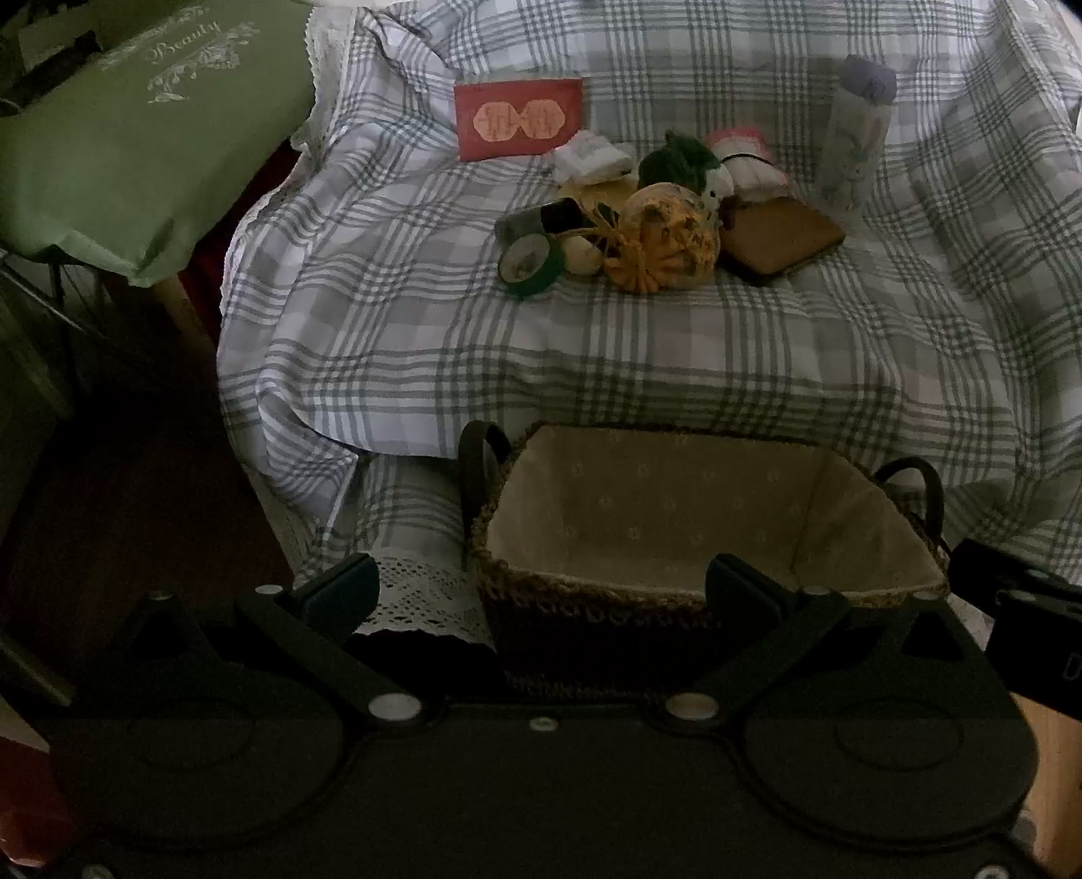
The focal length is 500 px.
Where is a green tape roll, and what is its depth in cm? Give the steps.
Location: (531, 264)
Opposite edges: (507, 287), (554, 241)
Size in pixels = √((554 - 507)² + (287 - 241)²) = 66 px
True size ≈ 4.7 cm
Distance = focal length × true size / size in pixels = 500 × 4.7 / 66 = 35.6 cm
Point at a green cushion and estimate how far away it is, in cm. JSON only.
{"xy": [201, 129], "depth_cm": 29.5}
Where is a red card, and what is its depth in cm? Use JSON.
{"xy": [512, 117], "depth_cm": 46.3}
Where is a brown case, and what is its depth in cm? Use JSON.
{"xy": [768, 239], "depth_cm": 36.9}
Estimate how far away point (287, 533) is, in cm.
43.4
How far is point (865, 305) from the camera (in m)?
0.34
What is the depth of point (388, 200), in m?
0.43
